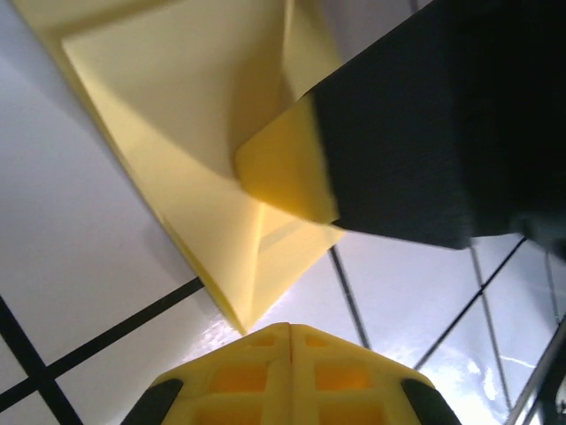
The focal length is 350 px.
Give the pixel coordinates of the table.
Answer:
(80,291)

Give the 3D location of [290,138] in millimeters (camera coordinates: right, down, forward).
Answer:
(2, -19, 90)

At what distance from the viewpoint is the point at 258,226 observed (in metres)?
0.12

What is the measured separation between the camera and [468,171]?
82 mm

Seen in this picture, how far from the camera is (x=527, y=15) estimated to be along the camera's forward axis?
0.248ft

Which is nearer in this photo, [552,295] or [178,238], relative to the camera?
[178,238]

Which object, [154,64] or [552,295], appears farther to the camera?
[552,295]

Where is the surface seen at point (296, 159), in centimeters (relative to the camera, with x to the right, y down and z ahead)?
(0.4, -1.4, 9.0)

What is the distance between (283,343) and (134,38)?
91mm

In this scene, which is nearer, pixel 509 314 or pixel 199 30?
pixel 199 30

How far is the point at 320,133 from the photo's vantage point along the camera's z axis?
0.277 feet

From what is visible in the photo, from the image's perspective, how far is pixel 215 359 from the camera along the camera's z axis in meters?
0.07

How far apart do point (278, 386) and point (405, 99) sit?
2.57 inches

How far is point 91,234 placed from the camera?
0.09m

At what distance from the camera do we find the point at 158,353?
10.2cm

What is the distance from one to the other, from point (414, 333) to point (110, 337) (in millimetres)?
141

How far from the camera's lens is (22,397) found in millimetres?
84

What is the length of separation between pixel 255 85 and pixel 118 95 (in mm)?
45
